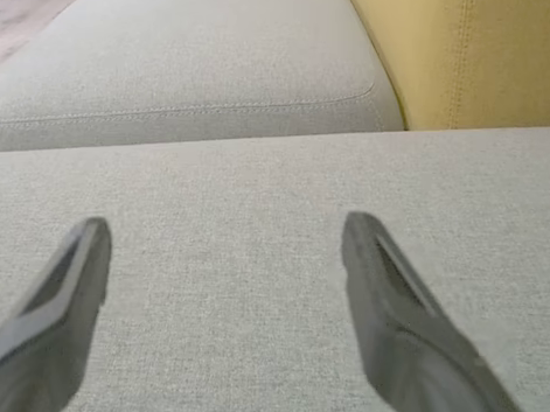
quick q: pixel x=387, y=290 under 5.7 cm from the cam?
No.
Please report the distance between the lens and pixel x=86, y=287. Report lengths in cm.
9.2 cm.
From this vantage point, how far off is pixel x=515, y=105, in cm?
58.3 cm.
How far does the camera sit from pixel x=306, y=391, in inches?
10.0 in.
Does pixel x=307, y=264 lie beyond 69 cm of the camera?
No.
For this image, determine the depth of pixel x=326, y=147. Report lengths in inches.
18.2 in.
